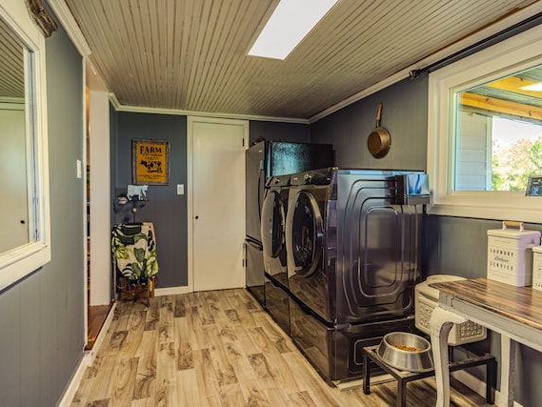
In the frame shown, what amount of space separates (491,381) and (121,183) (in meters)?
3.83

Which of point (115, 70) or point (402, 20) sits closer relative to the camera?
point (402, 20)

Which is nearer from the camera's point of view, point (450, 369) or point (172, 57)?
point (450, 369)

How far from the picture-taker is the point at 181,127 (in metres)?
4.04

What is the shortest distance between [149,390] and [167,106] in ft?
9.64

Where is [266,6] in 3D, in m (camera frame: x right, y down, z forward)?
(-0.03, -1.07, 1.76)

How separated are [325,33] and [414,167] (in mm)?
1261

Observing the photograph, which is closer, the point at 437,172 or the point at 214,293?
the point at 437,172

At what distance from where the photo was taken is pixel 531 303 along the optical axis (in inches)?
53.3

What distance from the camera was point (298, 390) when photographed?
6.80 ft

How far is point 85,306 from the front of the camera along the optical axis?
2348mm

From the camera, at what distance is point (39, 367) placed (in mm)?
1532

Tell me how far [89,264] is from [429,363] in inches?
124

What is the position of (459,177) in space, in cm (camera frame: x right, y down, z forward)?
(136, -19, 234)

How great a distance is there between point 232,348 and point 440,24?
8.82 ft

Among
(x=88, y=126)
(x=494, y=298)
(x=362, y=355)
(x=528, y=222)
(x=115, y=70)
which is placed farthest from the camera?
(x=88, y=126)

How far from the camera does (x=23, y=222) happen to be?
4.65 ft

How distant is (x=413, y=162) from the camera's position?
8.60 feet

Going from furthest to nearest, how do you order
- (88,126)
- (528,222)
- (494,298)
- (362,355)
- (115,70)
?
(88,126)
(115,70)
(362,355)
(528,222)
(494,298)

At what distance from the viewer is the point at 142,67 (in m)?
2.60

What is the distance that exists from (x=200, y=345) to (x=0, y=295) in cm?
175

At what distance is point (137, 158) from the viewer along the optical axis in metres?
3.87

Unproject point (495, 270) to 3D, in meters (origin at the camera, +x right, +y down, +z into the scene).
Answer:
(1.21, 0.36, 1.74)
